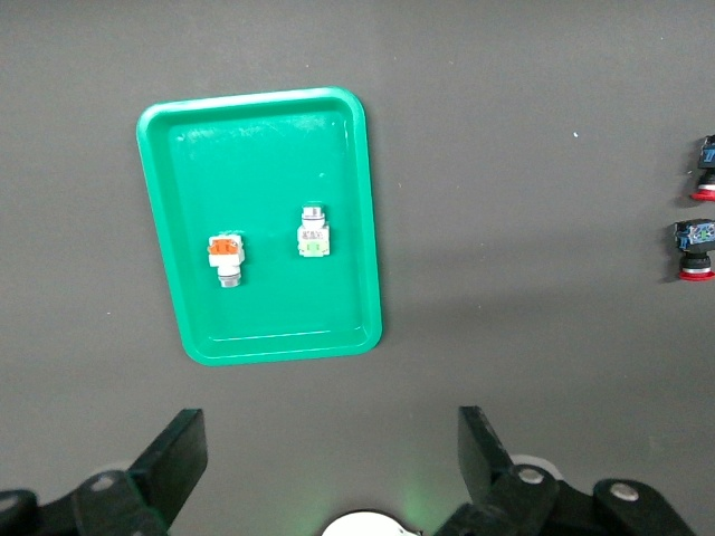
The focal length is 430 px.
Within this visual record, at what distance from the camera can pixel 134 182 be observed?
53.4 cm

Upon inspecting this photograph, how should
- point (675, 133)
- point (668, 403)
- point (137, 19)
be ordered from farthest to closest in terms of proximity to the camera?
point (668, 403), point (675, 133), point (137, 19)

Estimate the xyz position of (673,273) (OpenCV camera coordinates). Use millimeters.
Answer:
(418, 0, 575)

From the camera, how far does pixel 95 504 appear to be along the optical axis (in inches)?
3.84

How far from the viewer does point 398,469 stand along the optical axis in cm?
66.1

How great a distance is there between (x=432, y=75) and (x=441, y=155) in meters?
0.092

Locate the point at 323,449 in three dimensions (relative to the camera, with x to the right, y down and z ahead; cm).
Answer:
(-5.6, 26.6, 64.9)

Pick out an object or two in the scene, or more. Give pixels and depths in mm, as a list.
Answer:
- tray (256, 145): 523 mm

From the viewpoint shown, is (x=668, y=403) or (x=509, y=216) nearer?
(x=509, y=216)

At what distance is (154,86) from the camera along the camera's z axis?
1.651ft

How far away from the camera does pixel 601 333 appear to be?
1.963ft

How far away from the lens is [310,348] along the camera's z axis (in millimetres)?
573

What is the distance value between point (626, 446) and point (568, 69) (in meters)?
0.547

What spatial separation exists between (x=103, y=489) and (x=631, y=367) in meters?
0.686

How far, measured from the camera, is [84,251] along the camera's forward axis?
1.832ft

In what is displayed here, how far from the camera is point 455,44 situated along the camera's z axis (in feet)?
1.620

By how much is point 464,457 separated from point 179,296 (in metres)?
0.485

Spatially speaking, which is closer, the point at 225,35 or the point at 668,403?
the point at 225,35
